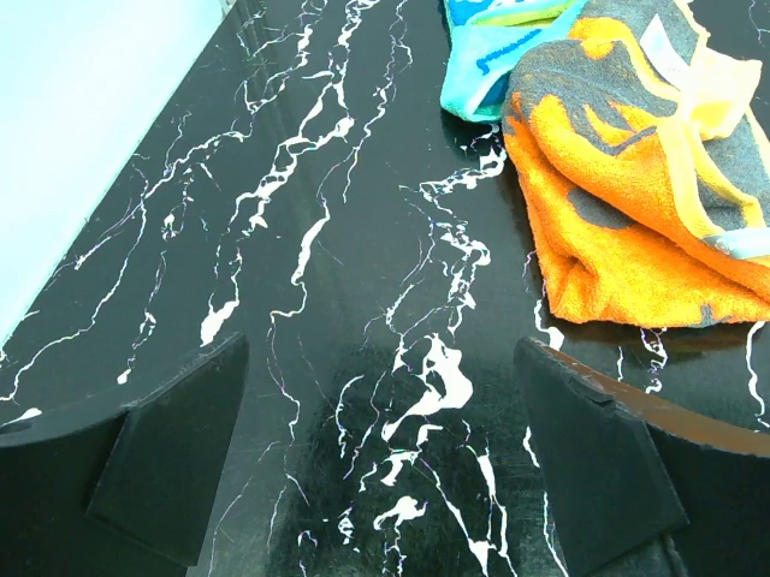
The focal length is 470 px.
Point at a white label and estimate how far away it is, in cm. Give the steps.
Position in the image: (667, 60)
Edge pixels: (647, 27), (682, 87)
Size in the image = sqrt((682 - 647)**2 + (87 - 27)**2) = 69 px
Actual size ~ 4.6 cm
Depth = focal length * actual size / size in the image = 470 * 4.6 / 69 = 31.3 cm
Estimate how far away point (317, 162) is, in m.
0.311
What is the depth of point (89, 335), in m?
0.253
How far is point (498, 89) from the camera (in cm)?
30.3
